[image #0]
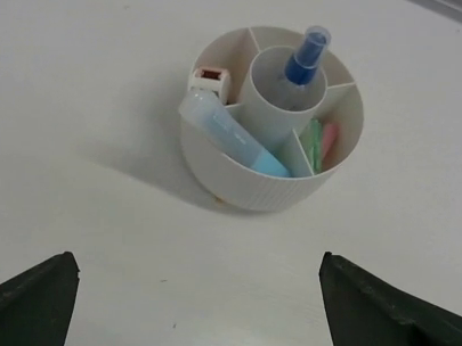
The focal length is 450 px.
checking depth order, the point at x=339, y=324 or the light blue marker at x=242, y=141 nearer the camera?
The closer one is the point at x=339, y=324.
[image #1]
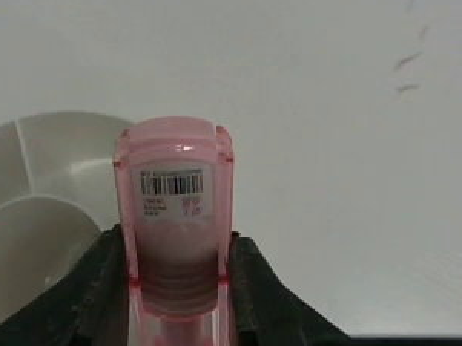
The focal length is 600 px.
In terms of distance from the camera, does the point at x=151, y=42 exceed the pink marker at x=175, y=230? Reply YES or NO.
YES
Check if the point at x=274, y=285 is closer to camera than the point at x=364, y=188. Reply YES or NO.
YES
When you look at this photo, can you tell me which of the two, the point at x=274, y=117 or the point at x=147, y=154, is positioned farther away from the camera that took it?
Probably the point at x=274, y=117.
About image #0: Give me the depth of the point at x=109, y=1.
Around 0.498 m.
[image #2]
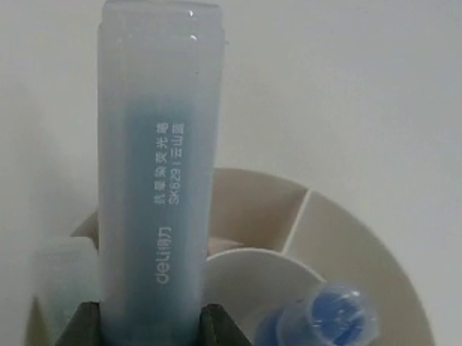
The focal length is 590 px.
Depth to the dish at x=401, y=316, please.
Roughly 0.230 m from the viewpoint.
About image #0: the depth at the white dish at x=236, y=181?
Estimated at 0.353 m.
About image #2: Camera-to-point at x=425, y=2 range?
0.445 m from the camera.
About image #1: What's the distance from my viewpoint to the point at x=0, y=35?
Close to 0.372 m.
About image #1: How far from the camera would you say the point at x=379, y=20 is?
It's 0.365 m away.
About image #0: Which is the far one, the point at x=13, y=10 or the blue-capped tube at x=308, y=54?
That would be the point at x=13, y=10.
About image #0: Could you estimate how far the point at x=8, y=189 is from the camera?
It's about 0.382 m away.
